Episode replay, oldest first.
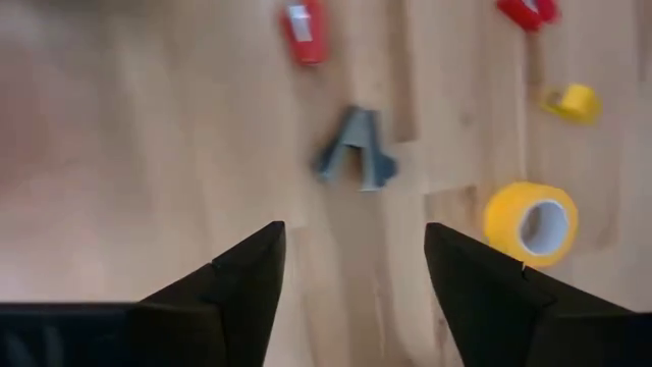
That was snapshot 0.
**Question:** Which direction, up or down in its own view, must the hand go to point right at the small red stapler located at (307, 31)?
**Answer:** Up

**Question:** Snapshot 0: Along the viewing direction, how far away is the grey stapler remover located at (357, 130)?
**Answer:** 21.5 cm

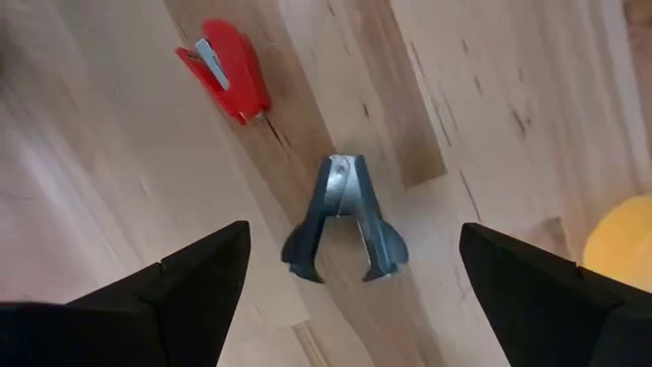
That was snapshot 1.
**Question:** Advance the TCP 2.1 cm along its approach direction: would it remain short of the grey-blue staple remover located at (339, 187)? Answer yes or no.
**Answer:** Yes

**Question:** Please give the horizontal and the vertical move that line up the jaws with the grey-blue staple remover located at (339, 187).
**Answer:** 0.5 cm left / 0.6 cm up

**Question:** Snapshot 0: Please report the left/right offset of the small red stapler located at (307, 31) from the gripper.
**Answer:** 2.4 cm left

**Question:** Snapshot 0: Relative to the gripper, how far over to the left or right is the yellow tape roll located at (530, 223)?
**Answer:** 14.2 cm right

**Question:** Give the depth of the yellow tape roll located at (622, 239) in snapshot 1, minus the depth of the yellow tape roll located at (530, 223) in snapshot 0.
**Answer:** -10.2 cm

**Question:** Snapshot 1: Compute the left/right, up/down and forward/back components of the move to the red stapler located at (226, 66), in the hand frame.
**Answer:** 5.1 cm left / 5.5 cm up / 4.4 cm forward

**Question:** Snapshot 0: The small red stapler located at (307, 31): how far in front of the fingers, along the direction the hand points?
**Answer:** 12.4 cm

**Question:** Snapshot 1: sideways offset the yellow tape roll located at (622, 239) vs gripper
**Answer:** 12.2 cm right

